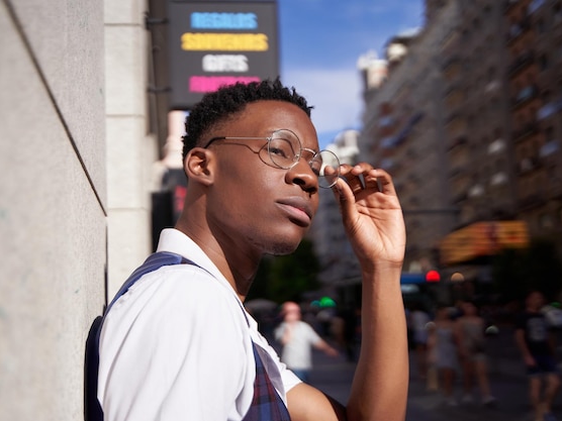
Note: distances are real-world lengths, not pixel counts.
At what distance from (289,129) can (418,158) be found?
70765 millimetres

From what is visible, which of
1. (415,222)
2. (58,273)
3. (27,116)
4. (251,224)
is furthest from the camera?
(415,222)

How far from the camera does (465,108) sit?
59.5 meters

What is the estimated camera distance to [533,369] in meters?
11.6

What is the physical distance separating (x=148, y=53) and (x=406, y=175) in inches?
2705

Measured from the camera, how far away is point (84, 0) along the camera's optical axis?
1.71 metres

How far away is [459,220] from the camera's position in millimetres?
61118

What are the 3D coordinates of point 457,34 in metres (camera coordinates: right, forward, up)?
(13.93, 60.64, 13.90)

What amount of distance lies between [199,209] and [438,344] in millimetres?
13998

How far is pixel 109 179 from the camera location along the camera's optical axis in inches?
195

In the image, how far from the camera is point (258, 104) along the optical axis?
193 centimetres

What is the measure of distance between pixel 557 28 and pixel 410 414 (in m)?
36.8

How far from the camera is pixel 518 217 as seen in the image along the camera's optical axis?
50988mm

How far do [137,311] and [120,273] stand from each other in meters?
3.57

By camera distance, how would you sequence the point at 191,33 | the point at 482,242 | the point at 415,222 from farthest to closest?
1. the point at 415,222
2. the point at 482,242
3. the point at 191,33

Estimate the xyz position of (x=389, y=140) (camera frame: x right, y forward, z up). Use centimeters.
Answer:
(1121, 7910, 720)

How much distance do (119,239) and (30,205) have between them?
4159 millimetres

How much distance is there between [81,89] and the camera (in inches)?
61.7

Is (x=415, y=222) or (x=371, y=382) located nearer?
(x=371, y=382)

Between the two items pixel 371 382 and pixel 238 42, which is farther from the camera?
pixel 238 42

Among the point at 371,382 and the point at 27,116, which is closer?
the point at 27,116

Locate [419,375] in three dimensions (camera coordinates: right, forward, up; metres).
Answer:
(3.72, 20.56, -4.42)

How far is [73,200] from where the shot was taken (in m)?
1.32
